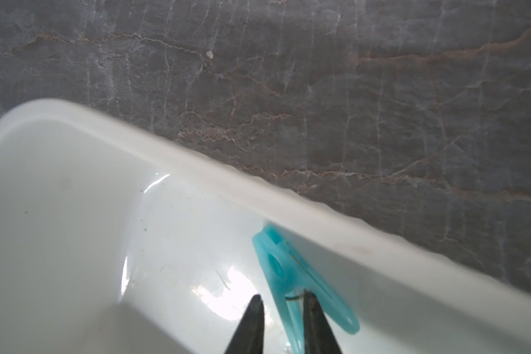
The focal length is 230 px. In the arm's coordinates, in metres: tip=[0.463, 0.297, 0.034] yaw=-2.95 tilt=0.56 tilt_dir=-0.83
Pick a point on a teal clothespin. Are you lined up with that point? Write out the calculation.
Teal clothespin: at (276, 264)
Going straight down, the gripper lands at: (284, 302)
Error right in the image ≈ -0.003 m
Error up in the image ≈ 0.016 m
Image right, in the arm's axes = (cos(yaw), sin(yaw)) = (cos(-2.95), sin(-2.95)) = (-0.982, -0.190)
Image up, in the arm's axes = (-sin(yaw), cos(yaw)) = (0.190, -0.982)
Move = error right × image right + error up × image up = -0.003 × (-0.982, -0.190) + 0.016 × (0.190, -0.982) = (0.006, -0.015) m
Goal = tip + move = (0.463, 0.297) + (0.006, -0.015) = (0.469, 0.282) m
Length of the move = √(0.006² + (-0.015)²) = 0.016 m
Lined up (within 0.02 m)? 0.016 < 0.02, so yes
